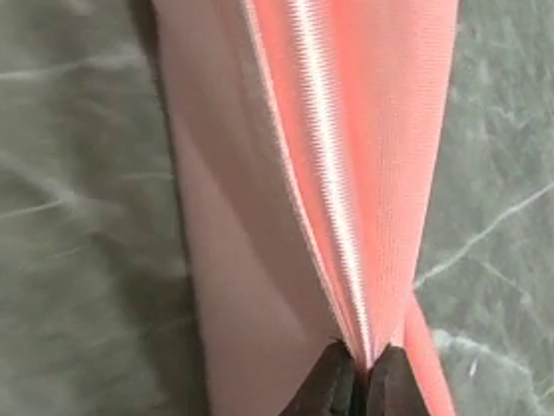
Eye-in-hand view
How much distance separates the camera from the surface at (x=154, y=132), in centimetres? roughly 17.9 centimetres
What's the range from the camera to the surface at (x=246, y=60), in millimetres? roughly 133 millimetres
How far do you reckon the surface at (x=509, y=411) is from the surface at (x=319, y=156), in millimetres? roughly 226 millimetres
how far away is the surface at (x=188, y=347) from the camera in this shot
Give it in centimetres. roughly 19.1 centimetres
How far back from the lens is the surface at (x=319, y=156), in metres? roughly 0.129 metres
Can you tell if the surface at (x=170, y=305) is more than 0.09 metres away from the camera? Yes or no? yes
